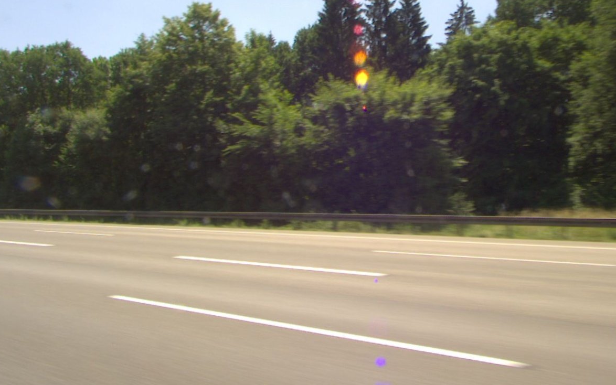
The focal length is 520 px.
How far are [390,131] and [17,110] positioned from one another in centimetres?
4208

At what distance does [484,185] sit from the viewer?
36.0m

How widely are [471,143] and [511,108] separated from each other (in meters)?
3.49

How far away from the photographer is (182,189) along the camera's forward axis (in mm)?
37513

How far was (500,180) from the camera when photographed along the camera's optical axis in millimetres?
36024

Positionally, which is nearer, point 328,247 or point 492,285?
point 492,285

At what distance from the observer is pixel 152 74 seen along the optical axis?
38.1m

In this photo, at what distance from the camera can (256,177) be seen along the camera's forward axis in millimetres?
32987

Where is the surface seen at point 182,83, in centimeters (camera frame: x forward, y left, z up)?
(3767, 879, 747)

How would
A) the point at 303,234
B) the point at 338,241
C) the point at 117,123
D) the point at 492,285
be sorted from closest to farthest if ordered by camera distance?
the point at 492,285 → the point at 338,241 → the point at 303,234 → the point at 117,123

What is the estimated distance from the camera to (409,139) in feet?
90.6

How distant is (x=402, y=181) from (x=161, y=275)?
59.6ft

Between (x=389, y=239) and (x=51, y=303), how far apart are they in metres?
12.2

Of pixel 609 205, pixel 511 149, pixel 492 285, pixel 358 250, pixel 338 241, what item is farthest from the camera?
pixel 511 149

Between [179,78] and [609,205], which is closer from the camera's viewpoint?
[609,205]

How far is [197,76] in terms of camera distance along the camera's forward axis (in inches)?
1415

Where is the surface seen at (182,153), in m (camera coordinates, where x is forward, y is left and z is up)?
(37.08, 8.62, 2.59)

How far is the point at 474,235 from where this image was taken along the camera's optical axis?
19343mm

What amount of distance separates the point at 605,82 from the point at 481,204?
1063cm

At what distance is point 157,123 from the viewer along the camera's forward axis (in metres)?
37.5

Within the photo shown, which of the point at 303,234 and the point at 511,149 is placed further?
the point at 511,149

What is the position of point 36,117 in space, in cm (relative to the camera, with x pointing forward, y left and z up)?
(4722, 2310, 620)

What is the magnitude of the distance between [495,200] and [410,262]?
23.9m
